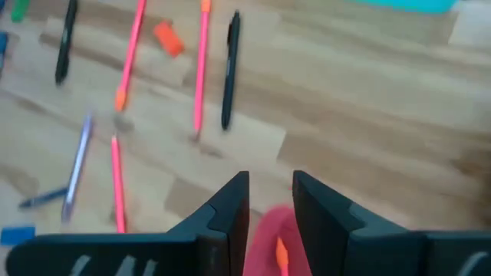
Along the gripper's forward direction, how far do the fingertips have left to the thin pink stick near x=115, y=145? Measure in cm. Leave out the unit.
19.6
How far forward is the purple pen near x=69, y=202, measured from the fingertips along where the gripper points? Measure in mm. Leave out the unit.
174
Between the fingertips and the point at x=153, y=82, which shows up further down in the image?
the fingertips
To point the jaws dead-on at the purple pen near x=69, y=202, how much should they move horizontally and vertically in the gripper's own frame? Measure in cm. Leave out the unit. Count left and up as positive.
(24.7, -13.5)
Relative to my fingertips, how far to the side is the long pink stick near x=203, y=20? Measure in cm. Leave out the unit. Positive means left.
7.0
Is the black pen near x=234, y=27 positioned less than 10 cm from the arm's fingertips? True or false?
false
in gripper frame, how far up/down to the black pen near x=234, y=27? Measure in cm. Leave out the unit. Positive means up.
7.7
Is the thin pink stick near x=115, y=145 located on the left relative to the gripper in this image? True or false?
true
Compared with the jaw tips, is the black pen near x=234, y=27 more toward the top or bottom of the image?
top
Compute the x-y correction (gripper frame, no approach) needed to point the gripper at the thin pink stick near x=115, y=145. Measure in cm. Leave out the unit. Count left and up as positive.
(18.3, -6.3)
